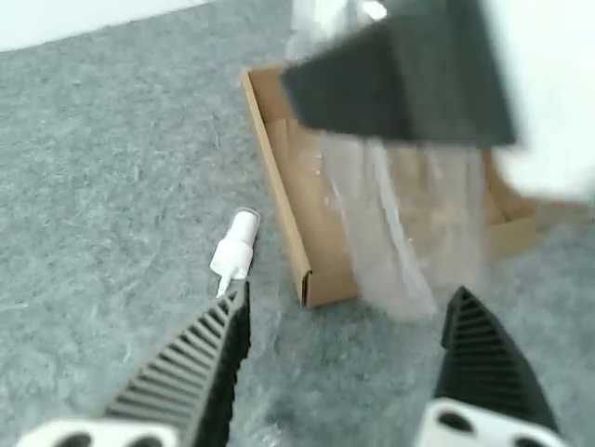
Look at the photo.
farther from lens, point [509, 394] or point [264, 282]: point [264, 282]
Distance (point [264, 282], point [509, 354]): 0.217 m
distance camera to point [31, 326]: 0.300 m
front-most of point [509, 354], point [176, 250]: point [509, 354]
